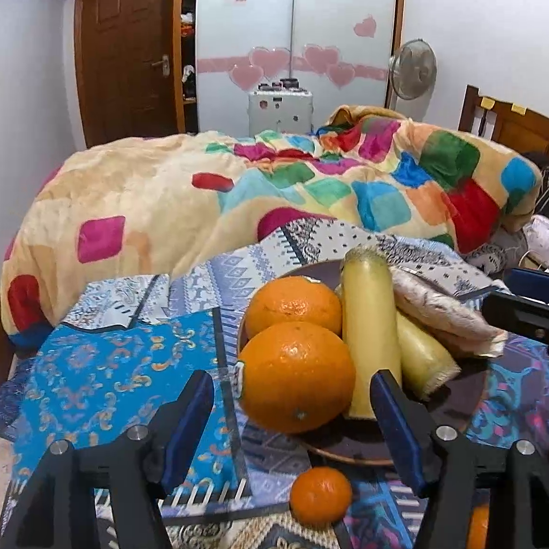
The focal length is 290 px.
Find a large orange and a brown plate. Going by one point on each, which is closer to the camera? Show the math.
Large orange: at (296, 370), depth ≈ 12.5 cm
Brown plate: at (343, 440), depth ≈ 15.5 cm
Compare the depths: 12.5 < 15.5
Closer to the camera: large orange
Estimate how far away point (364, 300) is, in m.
0.176
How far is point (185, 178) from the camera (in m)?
0.486
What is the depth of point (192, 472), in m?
0.150
